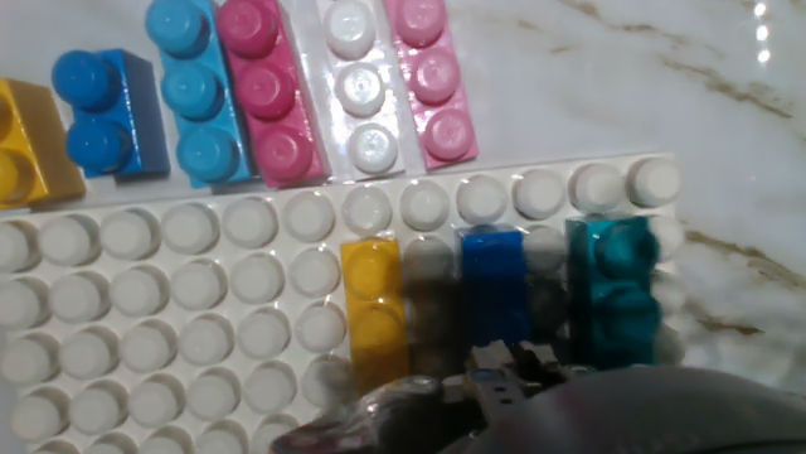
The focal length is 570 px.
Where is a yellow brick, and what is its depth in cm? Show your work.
Position in the image: (40, 177)
Edge pixels: (42, 87), (42, 203)
Size in the image = 203 - 87 = 116 px
Physical size ≈ 6.5 cm
Distance = focal length × physical size / size in the image = 570 × 6.5 / 116 = 31.9 cm
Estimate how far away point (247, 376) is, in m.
0.319
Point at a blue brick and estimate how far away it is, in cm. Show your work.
Position in the image: (105, 83)
Edge pixels: (98, 51), (120, 177)
Size in the image = √((120 - 98)² + (177 - 51)²) = 128 px
Physical size ≈ 6.2 cm
Distance = focal length × physical size / size in the image = 570 × 6.2 / 128 = 27.6 cm
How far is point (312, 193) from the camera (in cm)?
31.1
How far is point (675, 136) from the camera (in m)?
0.342
